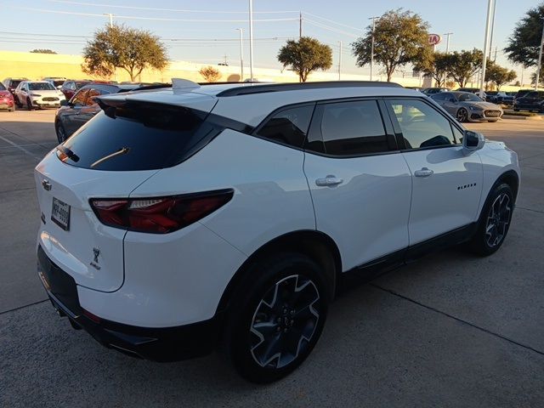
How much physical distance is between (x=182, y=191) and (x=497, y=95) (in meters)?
51.6

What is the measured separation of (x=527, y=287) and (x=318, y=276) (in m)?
2.32

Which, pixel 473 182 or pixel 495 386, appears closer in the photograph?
pixel 495 386

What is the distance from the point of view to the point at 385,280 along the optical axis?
407 centimetres

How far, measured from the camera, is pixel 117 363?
2.86 metres

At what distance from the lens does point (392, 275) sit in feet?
13.7

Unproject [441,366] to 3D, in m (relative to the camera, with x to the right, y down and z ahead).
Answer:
(1.08, 1.04, 2.81)

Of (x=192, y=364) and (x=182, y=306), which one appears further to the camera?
(x=192, y=364)

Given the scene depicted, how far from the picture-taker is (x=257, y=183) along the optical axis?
2314mm

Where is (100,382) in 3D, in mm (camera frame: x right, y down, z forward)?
(-1040, 1081, 2674)

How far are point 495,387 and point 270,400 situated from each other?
1.34 metres

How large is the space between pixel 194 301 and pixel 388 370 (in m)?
1.40

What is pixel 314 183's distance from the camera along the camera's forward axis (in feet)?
8.50

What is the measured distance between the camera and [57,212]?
2.54m

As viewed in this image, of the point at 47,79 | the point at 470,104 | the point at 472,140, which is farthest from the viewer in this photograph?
the point at 47,79

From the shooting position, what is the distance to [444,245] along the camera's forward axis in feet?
12.7

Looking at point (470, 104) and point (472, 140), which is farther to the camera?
point (470, 104)

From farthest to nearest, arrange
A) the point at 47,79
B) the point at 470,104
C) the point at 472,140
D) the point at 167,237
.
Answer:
the point at 47,79, the point at 470,104, the point at 472,140, the point at 167,237

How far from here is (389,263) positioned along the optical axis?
331 centimetres

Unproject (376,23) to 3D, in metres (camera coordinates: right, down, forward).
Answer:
(9.29, -16.11, 39.28)

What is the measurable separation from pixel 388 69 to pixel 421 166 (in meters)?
39.5

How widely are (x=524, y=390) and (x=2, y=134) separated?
16.3 meters

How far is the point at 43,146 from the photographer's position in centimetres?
1191
